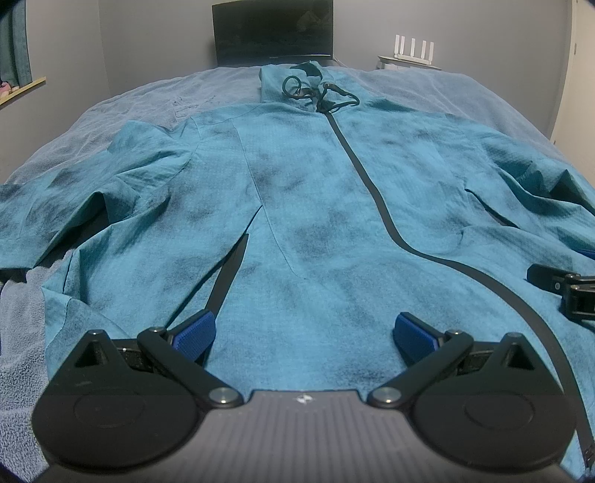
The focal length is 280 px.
More than 200 mm between the camera and the dark zip located at [380, 202]? Answer: Yep
How far apart, point to point, are the dark zip located at [380, 202] and the spot at [248, 266]? A rough figure will do. Answer: About 202 mm
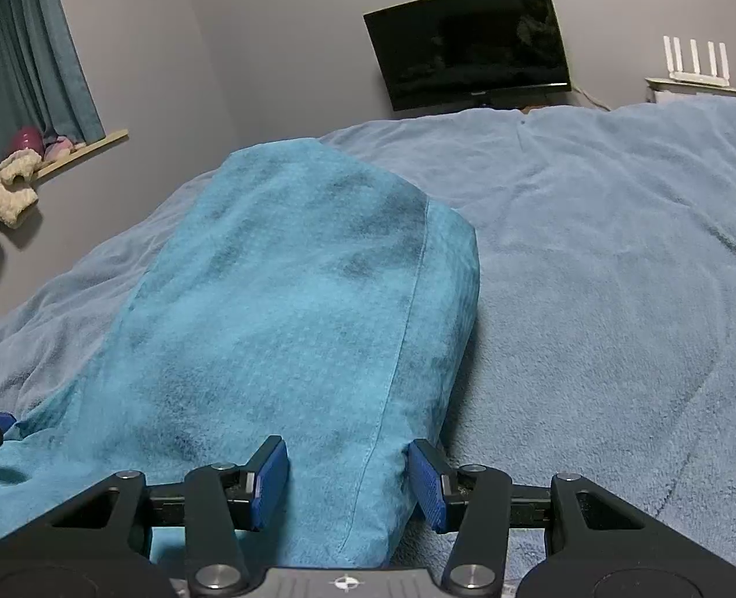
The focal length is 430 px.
More than 3000 mm between the camera and the dark screen located at [471, 46]? Answer: Nope
How far apart, point to point, are the spot at [685, 206] and the dark screen located at [471, 46]? A rough figure will do. Answer: About 1540 mm
